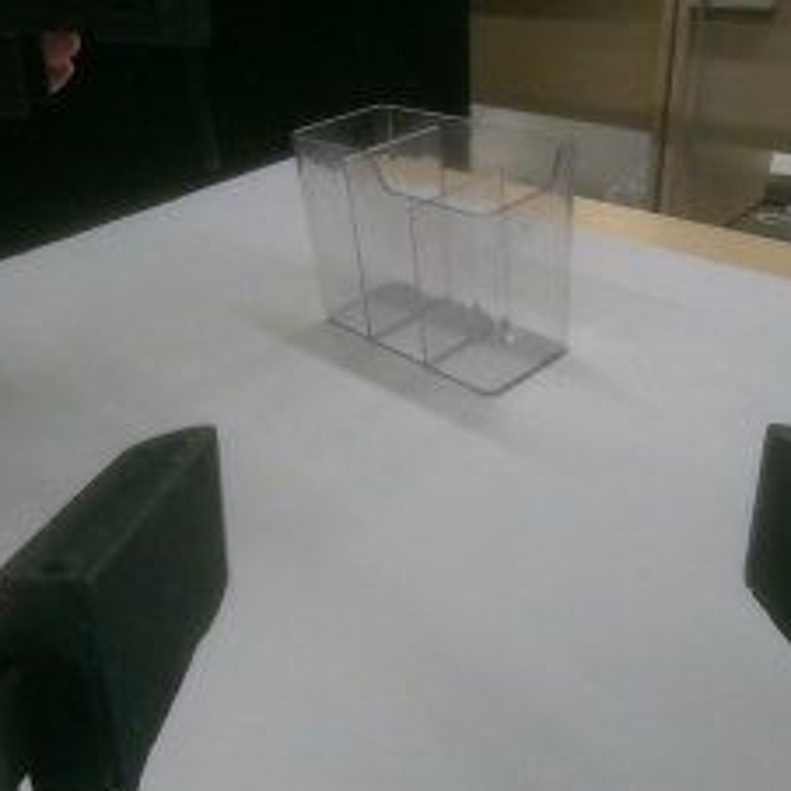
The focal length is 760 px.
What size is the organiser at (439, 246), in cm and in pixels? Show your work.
Actual span ≈ 12.8 cm
Edges: (434, 113), (434, 372)
Span in pixels = 372 - 113 = 259 px
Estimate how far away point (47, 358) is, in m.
0.413
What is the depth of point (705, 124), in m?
1.689
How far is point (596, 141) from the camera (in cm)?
218.4
